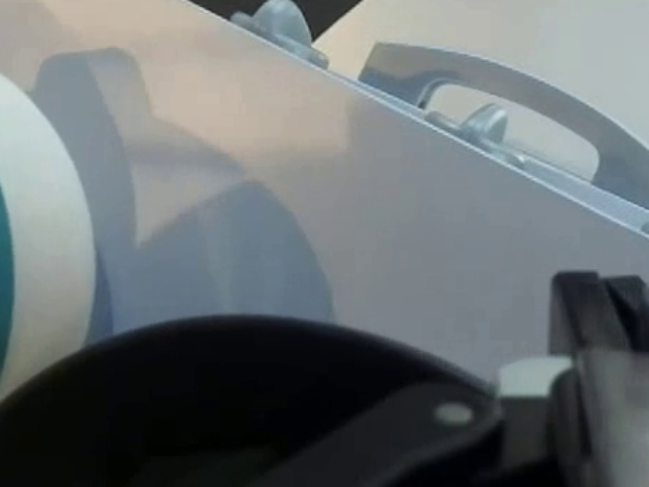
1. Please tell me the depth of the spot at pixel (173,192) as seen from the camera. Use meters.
0.30 meters
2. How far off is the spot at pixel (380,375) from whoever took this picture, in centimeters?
20 centimeters
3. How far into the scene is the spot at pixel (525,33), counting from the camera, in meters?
0.70 meters
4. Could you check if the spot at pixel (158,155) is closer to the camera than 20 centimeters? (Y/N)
N
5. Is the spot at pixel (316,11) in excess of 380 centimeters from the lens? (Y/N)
N
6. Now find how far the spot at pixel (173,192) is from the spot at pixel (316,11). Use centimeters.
130 centimeters
